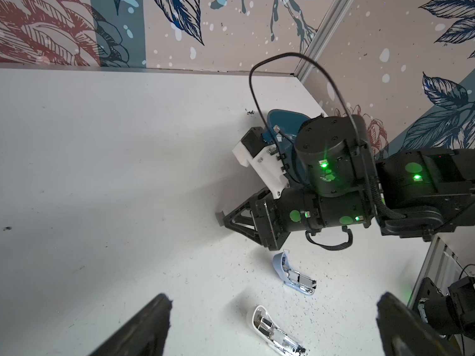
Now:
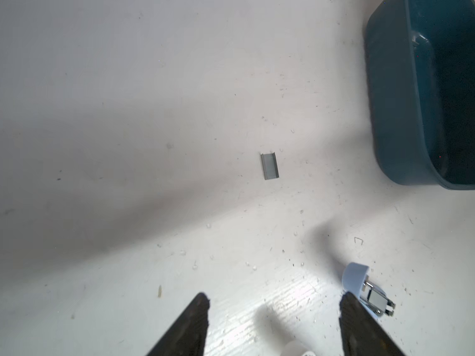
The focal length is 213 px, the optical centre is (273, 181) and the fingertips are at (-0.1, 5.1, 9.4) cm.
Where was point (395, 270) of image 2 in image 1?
[316, 265]
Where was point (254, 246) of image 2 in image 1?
[220, 264]
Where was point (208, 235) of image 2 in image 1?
[192, 262]
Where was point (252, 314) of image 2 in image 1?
[226, 305]
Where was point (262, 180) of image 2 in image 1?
[218, 227]
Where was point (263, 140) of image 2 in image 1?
[214, 206]
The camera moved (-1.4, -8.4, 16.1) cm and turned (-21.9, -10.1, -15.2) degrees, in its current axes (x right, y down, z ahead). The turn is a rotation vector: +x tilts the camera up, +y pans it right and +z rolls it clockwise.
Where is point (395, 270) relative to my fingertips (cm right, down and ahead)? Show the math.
Match in image 1: (316, 265)
Lens distortion: small
With the camera's turn undone = (316, 265) rotated by (21.9, 10.1, 15.2) degrees = (339, 195)
Parallax in y = 195 - 270 = -75 px
Pixels from centre = 195 - 181 = 14 px
Depth = (focal length * move down - pixels from centre * move ahead) / parallax = (213 * (-8.4) - 14 * 16.1) / (-75) = (-1789.2 - 225.4) / (-75) = -2014.6 / (-75) = 26.9 cm
Right of the camera ~ 15.5 cm
Down from the camera ~ 10.6 cm
Offset = (right, down, depth) - fingertips = (15.5, 10.6, 26.9) - (-0.1, 5.1, 9.4) = (15.6, 5.5, 17.5) cm
Is that point where the fingertips would close? no
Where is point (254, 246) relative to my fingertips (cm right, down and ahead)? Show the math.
Match in image 1: (220, 264)
Lens distortion: small
With the camera's turn undone = (220, 264) rotated by (21.9, 10.1, 15.2) degrees = (253, 168)
Parallax in y = 168 - 246 = -78 px
Pixels from centre = 168 - 181 = -13 px
Depth = (focal length * move down - pixels from centre * move ahead) / parallax = (213 * (-8.4) - (-13) * 16.1) / (-78) = (-1789.2 - (-209.3)) / (-78) = -1579.9 / (-78) = 20.3 cm
Right of the camera ~ -1.8 cm
Down from the camera ~ 5.8 cm
Offset = (right, down, depth) - fingertips = (-1.8, 5.8, 20.3) - (-0.1, 5.1, 9.4) = (-1.7, 0.7, 10.9) cm
Is that point where the fingertips would close? no
